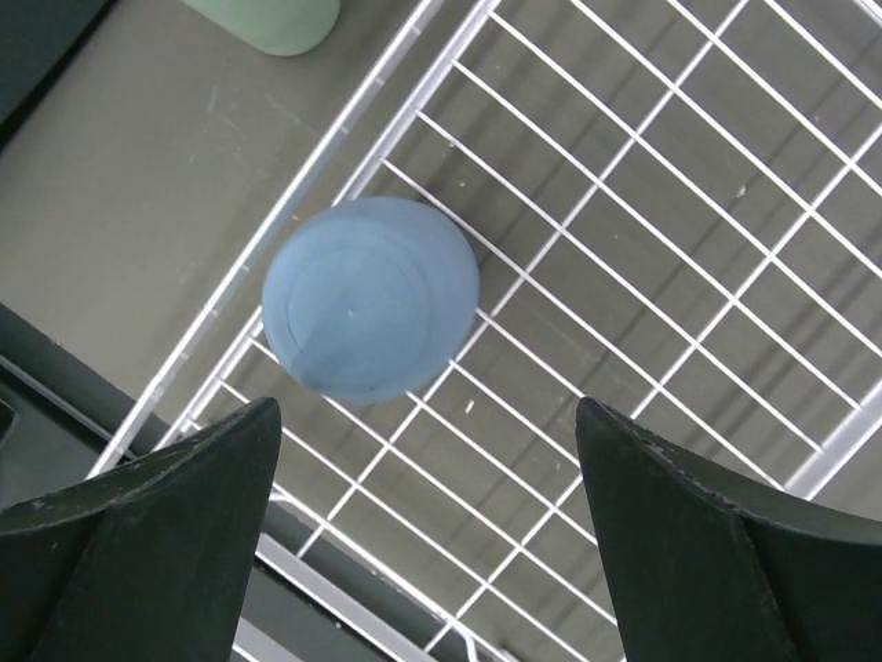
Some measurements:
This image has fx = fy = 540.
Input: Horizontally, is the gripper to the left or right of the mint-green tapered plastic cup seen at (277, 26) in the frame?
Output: right
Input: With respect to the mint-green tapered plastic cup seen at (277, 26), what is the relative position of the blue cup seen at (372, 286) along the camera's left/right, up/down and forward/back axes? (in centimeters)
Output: 5.4 centimeters right, 12.4 centimeters down and 9.2 centimeters back
